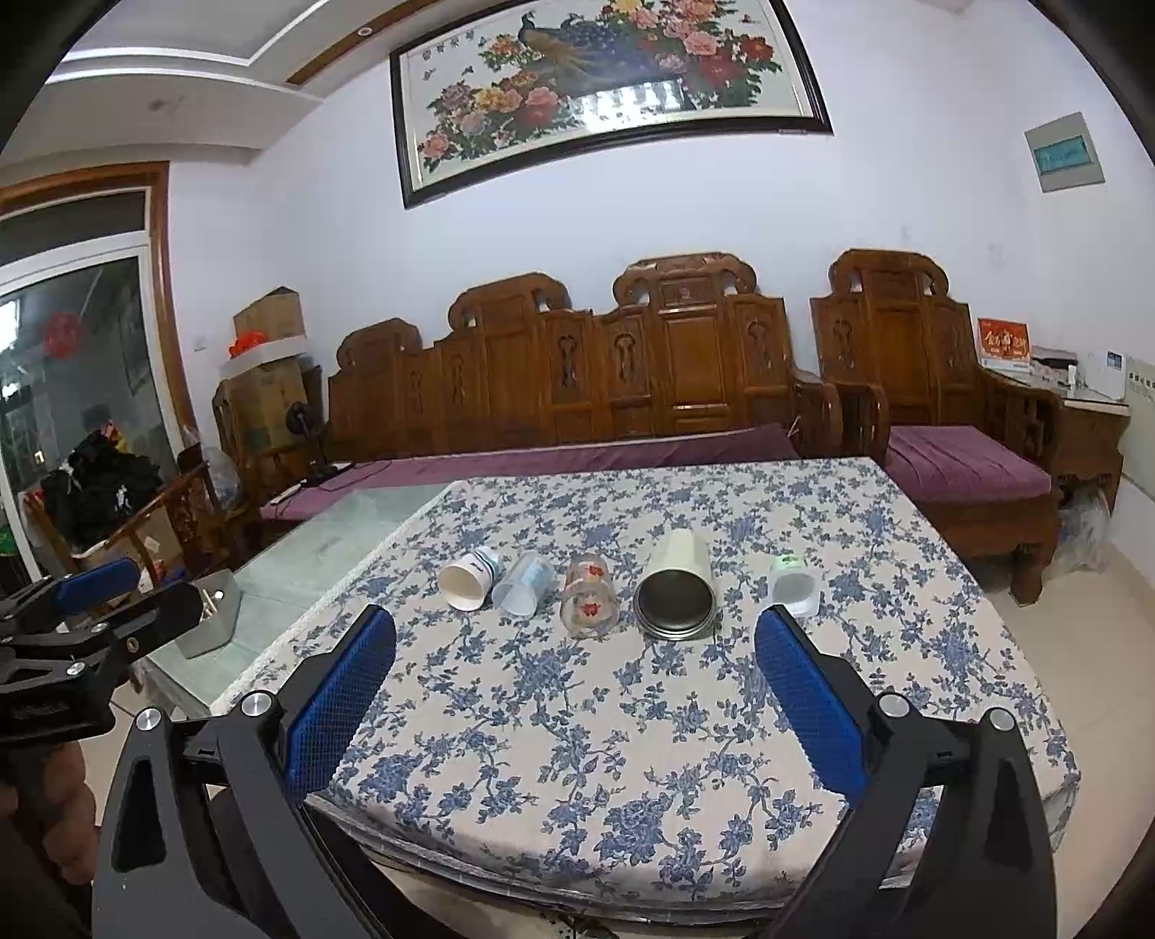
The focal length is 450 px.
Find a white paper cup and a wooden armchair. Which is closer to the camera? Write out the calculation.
White paper cup: pixel (463, 581), depth: about 57.3 cm
Wooden armchair: pixel (900, 422), depth: about 128.0 cm
Compare the depths: 57.3 < 128.0
Answer: white paper cup
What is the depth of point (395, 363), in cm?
187.3
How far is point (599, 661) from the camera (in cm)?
45.7
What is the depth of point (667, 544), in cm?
51.6
